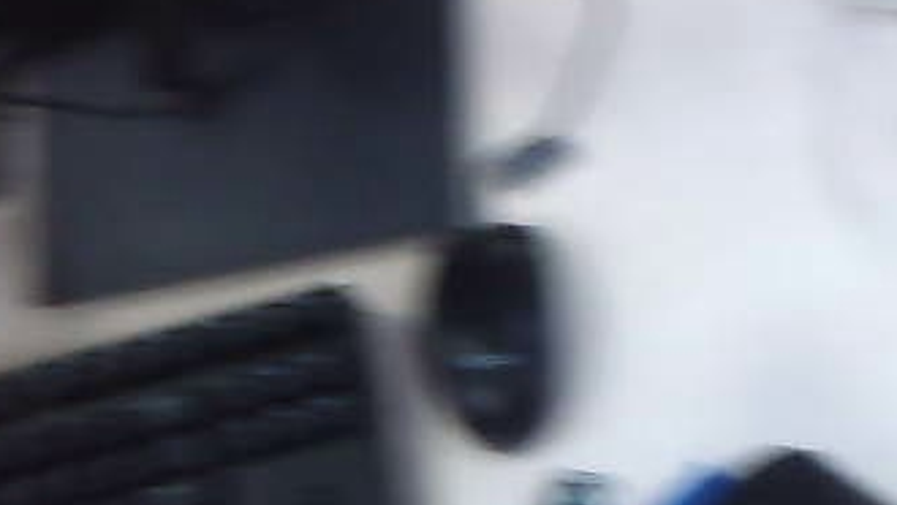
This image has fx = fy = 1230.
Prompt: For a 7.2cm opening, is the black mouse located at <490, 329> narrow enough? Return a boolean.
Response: True

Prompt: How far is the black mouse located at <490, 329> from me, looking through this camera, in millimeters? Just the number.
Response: 524

